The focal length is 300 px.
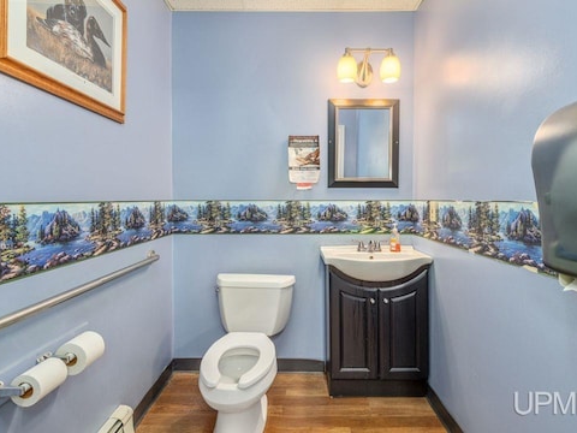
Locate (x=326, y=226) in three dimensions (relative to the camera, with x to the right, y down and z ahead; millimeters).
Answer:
(266, 71, 2105)

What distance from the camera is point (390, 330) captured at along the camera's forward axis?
5.89ft

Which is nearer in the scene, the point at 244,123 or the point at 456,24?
the point at 456,24

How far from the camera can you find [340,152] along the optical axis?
82.3 inches

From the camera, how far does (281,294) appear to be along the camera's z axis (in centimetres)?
186

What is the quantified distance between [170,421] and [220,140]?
1.71 meters

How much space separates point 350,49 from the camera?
6.38ft

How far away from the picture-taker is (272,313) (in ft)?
6.10

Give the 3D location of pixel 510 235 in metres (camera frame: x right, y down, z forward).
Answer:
(0.82, 0.07, 1.11)

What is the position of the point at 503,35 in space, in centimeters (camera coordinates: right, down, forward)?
(82, -69, 114)

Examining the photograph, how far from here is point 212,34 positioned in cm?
209

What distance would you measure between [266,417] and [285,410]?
0.43 feet

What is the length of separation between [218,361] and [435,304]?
1.24 meters

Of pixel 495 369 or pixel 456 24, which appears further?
pixel 456 24

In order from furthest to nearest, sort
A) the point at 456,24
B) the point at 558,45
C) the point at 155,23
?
the point at 155,23, the point at 456,24, the point at 558,45

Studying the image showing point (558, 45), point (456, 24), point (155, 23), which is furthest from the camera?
point (155, 23)

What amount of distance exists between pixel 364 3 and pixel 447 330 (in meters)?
2.06

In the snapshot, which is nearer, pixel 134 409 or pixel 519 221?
pixel 519 221

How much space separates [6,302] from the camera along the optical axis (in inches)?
35.5

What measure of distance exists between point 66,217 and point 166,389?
1370mm

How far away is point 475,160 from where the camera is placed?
4.40 feet

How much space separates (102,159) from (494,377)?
187 cm

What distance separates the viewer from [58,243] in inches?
43.5
